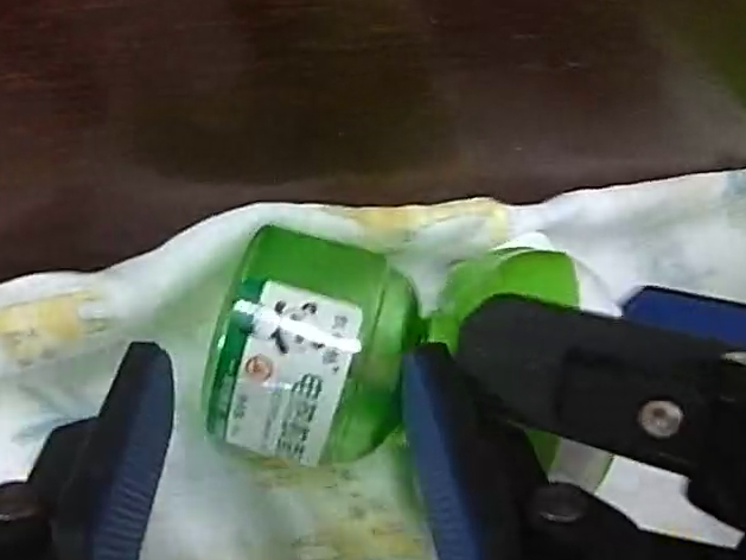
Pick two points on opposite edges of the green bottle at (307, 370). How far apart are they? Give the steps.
True size ≈ 4.1 cm
Endpoints: (285, 461), (340, 242)
Apparent size = √((340 - 285)² + (461 - 242)²) = 226 px
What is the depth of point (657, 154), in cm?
19.5
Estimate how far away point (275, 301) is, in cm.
12.1
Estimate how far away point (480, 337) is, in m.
0.10
